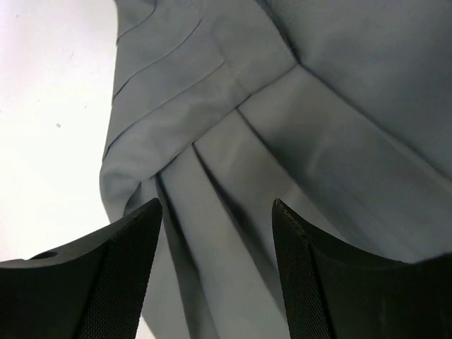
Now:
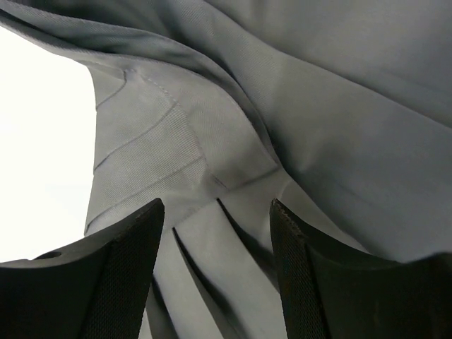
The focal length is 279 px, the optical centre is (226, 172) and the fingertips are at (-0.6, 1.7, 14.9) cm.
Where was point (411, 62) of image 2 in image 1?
out of view
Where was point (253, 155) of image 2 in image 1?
[274, 55]
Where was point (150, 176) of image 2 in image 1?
[173, 90]
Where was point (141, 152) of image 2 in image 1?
[164, 71]
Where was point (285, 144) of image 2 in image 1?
[303, 40]
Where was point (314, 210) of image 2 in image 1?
[330, 102]
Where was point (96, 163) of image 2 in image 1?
[115, 91]
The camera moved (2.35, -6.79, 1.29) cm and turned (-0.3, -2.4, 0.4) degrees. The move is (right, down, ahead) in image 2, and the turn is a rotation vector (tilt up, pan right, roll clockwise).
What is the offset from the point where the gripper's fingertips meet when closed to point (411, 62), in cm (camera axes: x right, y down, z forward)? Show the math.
Match in image 1: out of view, so can't triangulate
Depth: about 13.1 cm
Right of the camera: about 8.9 cm
Down from the camera: about -5.2 cm
Offset = (right, down, depth) - fingertips = (8.9, -5.2, 13.1) - (-0.6, 1.7, 14.9) = (9.5, -6.9, -1.8) cm
Is that point where the fingertips would close? no
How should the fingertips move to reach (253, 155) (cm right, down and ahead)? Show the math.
Match in image 1: (274, 55)
Lens distortion: small
Without the rotation = (274, 55) rotated by (0.3, 2.4, -0.4) degrees = (285, 52)
Parallax in y = 52 - 155 = -103 px
Pixels from centre = 52 - 172 = -120 px
Depth = (focal length * move down - pixels from centre * move ahead) / parallax = (279 * (-6.79) - (-120) * 1.29) / (-103) = (-1894.41 - (-154.8)) / (-103) = -1739.61 / (-103) = 16.9 cm
Right of the camera = (x - centre x) * depth / focal length = (253 - 226) * 16.9 / 279 = 1.6 cm
Down from the camera = (y - centre y) * depth / focal length = (155 - 172) * 16.9 / 279 = -1.0 cm
Offset = (right, down, depth) - fingertips = (1.6, -1.0, 16.9) - (-0.6, 1.7, 14.9) = (2.2, -2.7, 2.0) cm
Is that point where the fingertips would close? no
